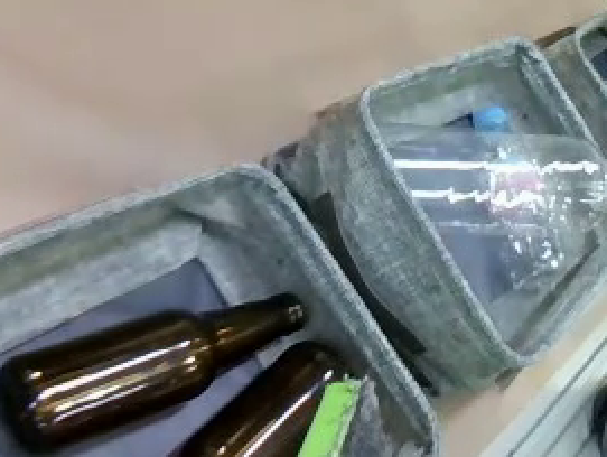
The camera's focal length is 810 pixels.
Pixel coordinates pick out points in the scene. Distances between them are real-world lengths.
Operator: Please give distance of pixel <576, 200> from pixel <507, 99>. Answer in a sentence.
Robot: From pixel <576, 200> to pixel <507, 99> it is 4.6 in.
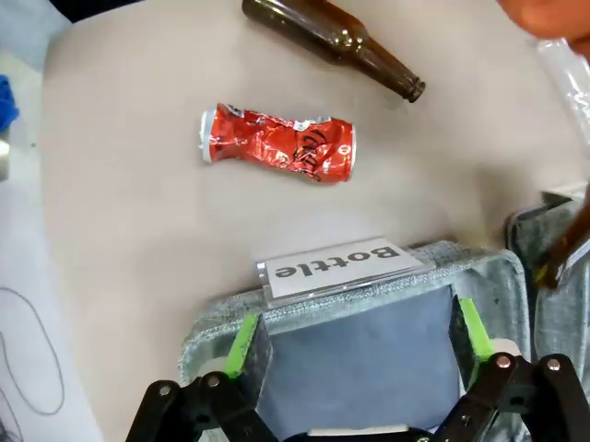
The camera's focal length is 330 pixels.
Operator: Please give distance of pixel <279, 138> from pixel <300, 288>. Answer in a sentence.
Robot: From pixel <279, 138> to pixel <300, 288> it is 4.8 in.
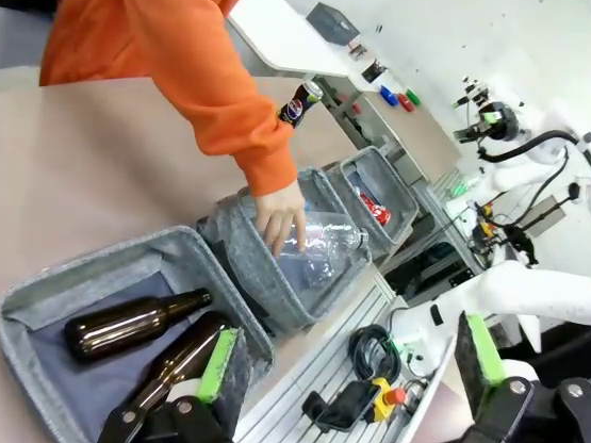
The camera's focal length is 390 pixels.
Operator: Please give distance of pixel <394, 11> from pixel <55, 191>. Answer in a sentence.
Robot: From pixel <394, 11> to pixel <55, 191> it is 128.5 in.
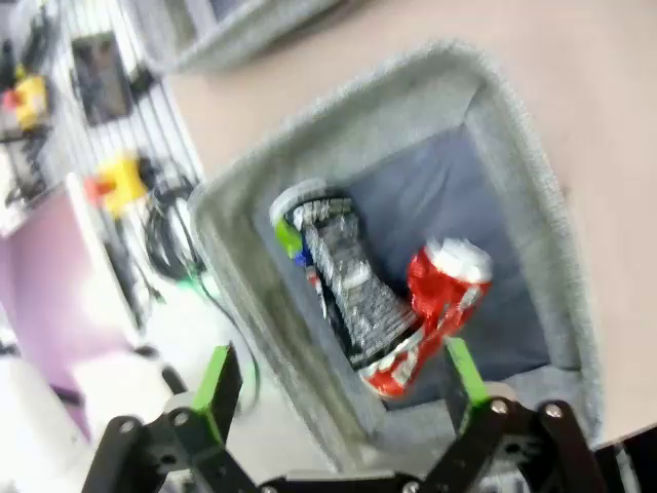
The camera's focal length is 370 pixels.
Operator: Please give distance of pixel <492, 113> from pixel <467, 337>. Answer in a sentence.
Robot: From pixel <492, 113> to pixel <467, 337> it is 7.0 in.
